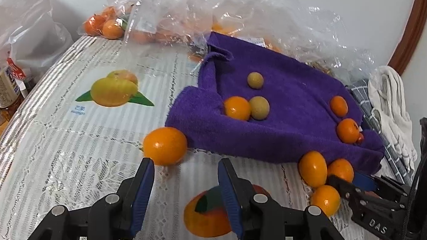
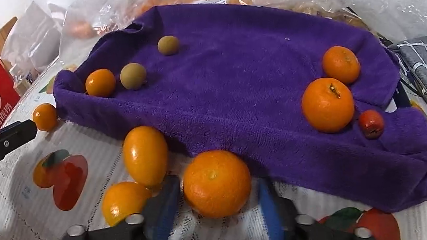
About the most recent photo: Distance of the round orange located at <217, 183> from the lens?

~10 cm

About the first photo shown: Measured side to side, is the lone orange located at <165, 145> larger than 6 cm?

no

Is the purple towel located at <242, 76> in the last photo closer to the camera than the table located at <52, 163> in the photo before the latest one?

no

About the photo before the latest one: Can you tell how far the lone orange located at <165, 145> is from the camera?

~14 cm

